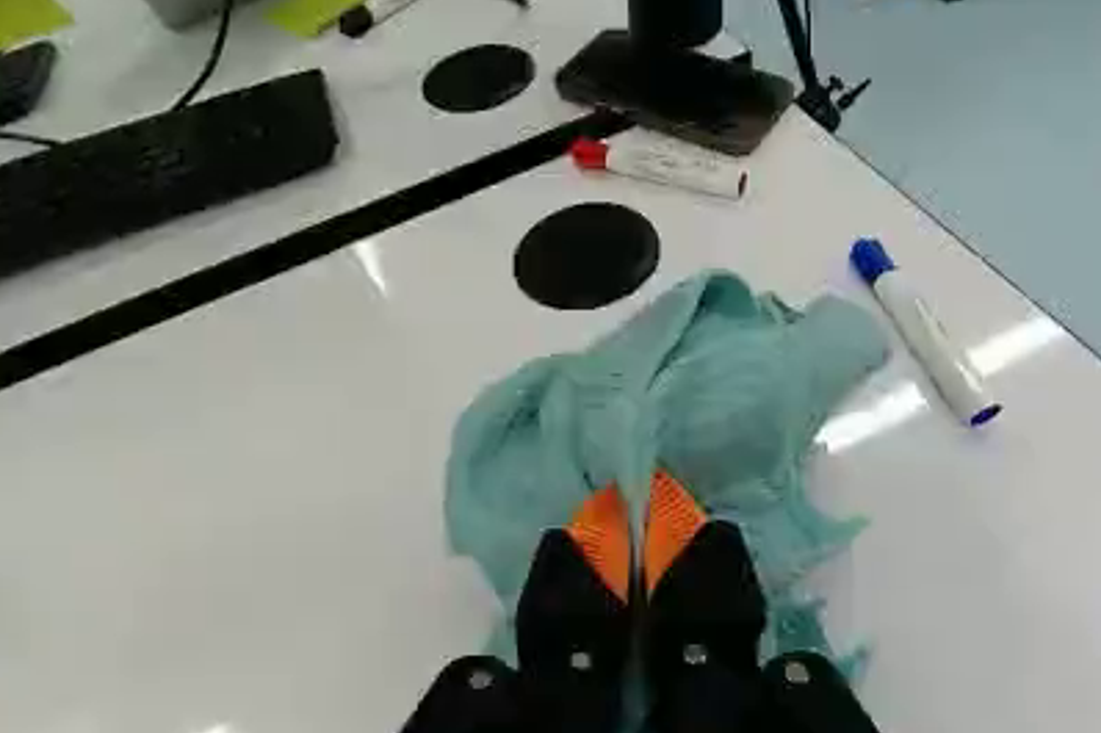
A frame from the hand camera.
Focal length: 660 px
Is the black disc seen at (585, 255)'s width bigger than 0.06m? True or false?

True.

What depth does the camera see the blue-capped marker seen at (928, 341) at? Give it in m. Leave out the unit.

0.332

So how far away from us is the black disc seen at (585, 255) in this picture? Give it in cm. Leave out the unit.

40.2

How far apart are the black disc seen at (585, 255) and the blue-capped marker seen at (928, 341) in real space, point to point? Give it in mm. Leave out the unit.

200

